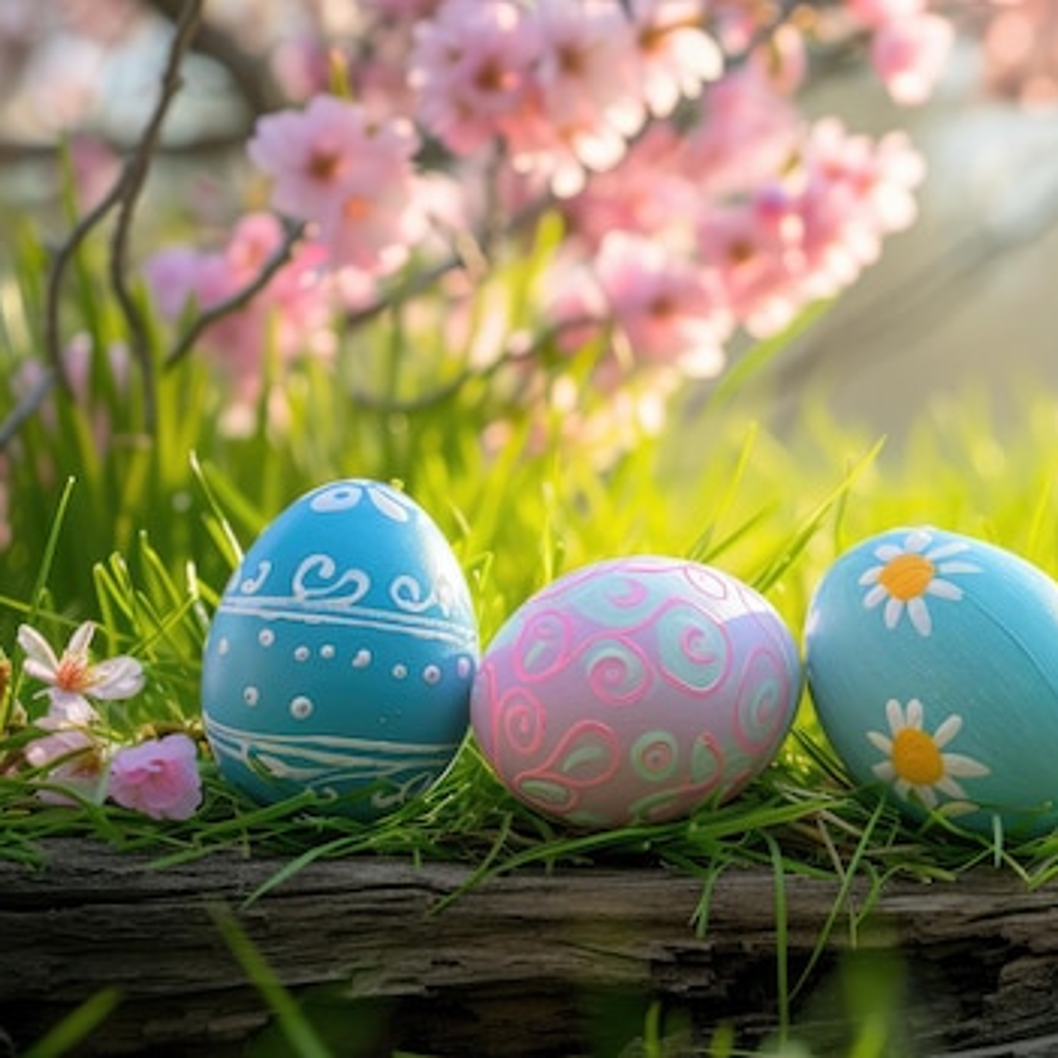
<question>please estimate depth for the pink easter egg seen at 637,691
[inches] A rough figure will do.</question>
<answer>approx. 17 in</answer>
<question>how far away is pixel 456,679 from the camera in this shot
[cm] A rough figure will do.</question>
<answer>approx. 46 cm</answer>
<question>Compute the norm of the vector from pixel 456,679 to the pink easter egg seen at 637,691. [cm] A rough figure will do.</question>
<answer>approx. 4 cm</answer>
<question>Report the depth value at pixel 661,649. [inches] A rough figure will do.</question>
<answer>approx. 17 in</answer>
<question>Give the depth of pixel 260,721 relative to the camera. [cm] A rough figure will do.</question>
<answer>approx. 45 cm</answer>
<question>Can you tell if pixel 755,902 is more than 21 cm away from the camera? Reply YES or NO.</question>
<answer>YES</answer>
